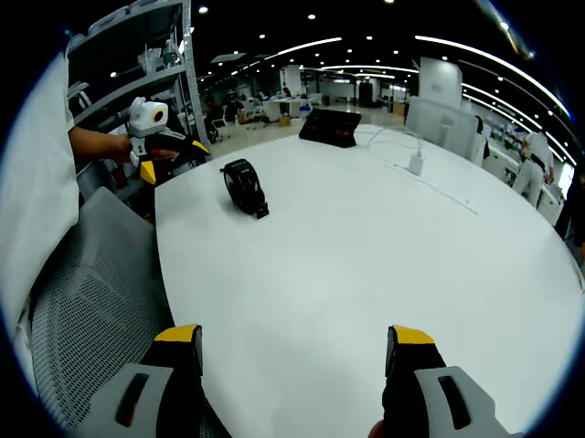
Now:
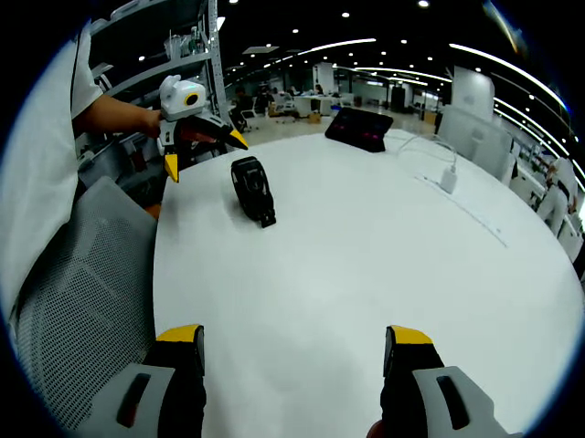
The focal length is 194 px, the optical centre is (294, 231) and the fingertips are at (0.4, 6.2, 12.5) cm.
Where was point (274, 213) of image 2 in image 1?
[266, 205]
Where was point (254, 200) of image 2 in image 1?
[247, 197]
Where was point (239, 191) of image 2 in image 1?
[232, 190]
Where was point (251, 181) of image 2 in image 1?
[245, 179]
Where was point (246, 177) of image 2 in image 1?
[240, 176]
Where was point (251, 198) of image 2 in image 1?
[245, 195]
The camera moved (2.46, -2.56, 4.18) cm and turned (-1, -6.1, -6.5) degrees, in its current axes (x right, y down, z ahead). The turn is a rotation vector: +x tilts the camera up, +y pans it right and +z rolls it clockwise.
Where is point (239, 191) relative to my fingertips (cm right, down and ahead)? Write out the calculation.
Same point in image 1: (232, 190)
Lens distortion: small
Corrected for the turn = (232, 190) rotated by (1, 6.1, 6.5) degrees = (259, 182)
Shift in x = 259 - 239 = 20 px
Pixels from centre = 259 - 294 = -35 px
Depth = (focal length * move right - pixels from centre * move ahead) / shift = (194 * 2.46 - (-35) * 4.18) / 20 = (477.24 - (-146.3)) / 20 = 623.54 / 20 = 31.2 cm
Right of the camera ≈ -9.3 cm
Down from the camera ≈ -6.7 cm
From the fingertips = (right, down, depth) - fingertips = (-9.3, -6.7, 31.2) - (0.4, 6.2, 12.5) = (-9.7, -12.9, 18.7) cm
Would the fingertips close on that exact spot? no
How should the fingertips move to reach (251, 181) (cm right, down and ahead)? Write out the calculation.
Same point in image 1: (245, 179)
Lens distortion: small
Corrected for the turn = (245, 179) rotated by (1, 6.1, 6.5) degrees = (272, 172)
Shift in x = 272 - 251 = 21 px
Pixels from centre = 272 - 294 = -22 px
Depth = (focal length * move right - pixels from centre * move ahead) / shift = (194 * 2.46 - (-22) * 4.18) / 21 = (477.24 - (-91.96)) / 21 = 569.2 / 21 = 27.1 cm
Right of the camera ≈ -6.2 cm
Down from the camera ≈ -7.3 cm
From the fingertips = (right, down, depth) - fingertips = (-6.2, -7.3, 27.1) - (0.4, 6.2, 12.5) = (-6.6, -13.5, 14.6) cm
Would the fingertips close on that exact spot? no
